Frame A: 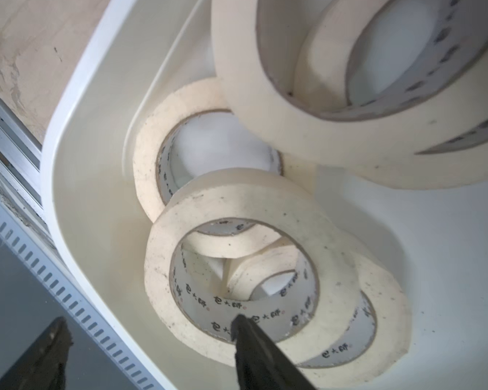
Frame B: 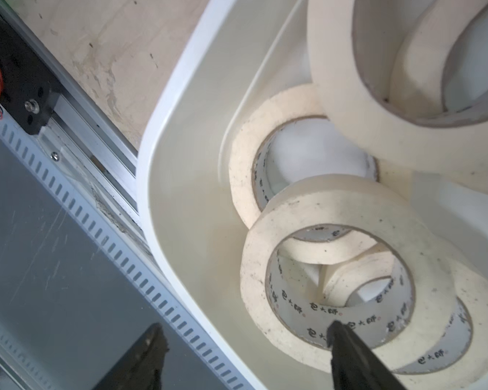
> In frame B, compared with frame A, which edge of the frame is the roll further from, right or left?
Left
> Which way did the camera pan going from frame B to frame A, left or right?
Right
